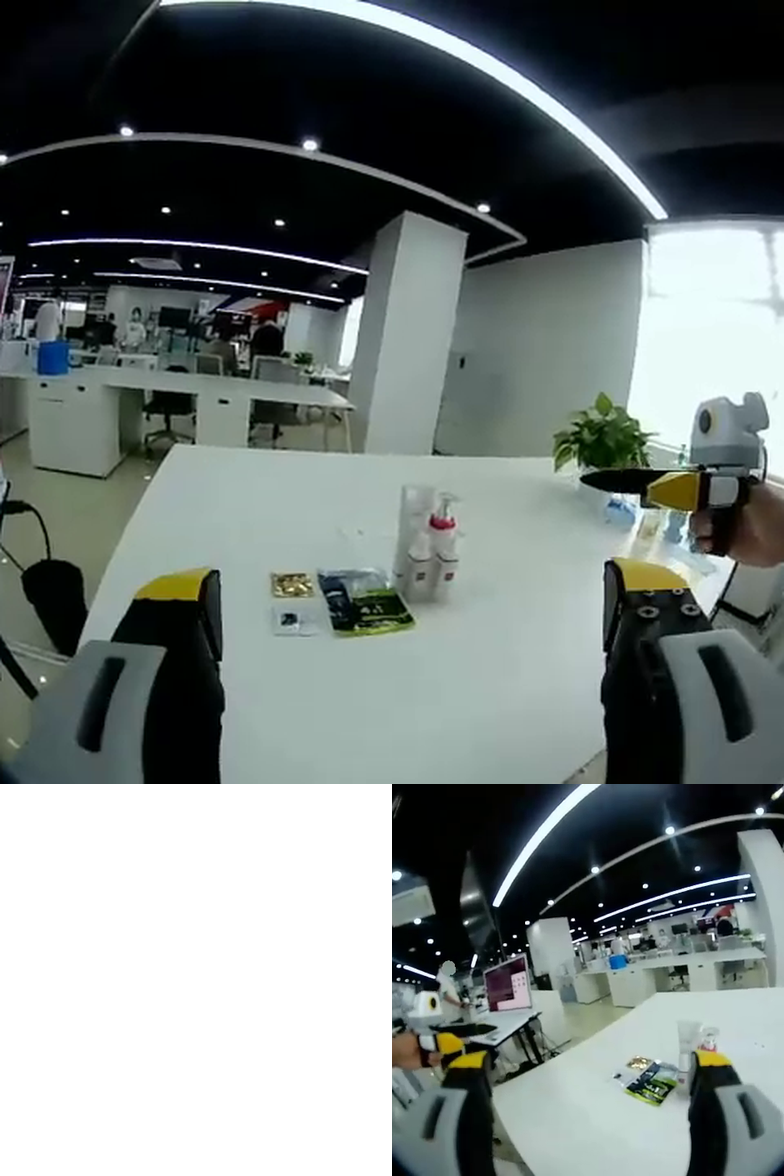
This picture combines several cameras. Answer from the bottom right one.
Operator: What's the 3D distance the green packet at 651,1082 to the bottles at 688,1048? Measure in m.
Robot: It's about 0.152 m.
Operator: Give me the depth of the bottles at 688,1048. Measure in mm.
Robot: It's 300 mm away.
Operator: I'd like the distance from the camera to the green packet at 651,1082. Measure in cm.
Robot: Close to 37.4 cm.
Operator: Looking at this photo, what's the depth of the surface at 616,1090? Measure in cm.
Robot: I'd estimate 38.7 cm.
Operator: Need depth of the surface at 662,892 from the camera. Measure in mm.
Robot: It's about 4265 mm away.
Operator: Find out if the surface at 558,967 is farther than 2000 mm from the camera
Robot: Yes.
